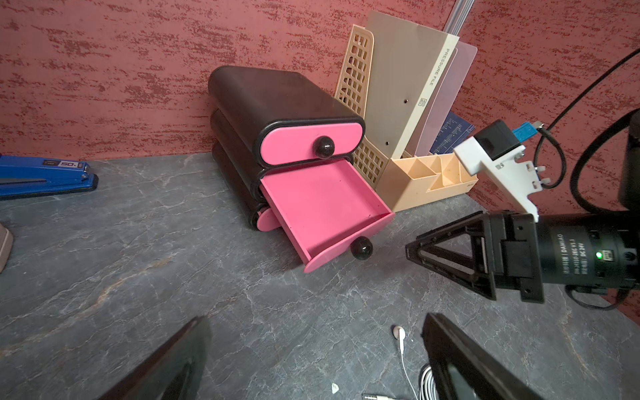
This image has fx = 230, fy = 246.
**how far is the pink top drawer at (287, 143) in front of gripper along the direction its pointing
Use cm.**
around 22.9 cm

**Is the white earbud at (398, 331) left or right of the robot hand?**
right

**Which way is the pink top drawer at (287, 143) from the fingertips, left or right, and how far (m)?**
0.039 m to the left

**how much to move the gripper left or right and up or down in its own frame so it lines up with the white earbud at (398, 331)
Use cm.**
11.1 cm to the right; 20.1 cm down

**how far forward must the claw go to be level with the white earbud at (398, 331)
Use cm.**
around 13.4 cm

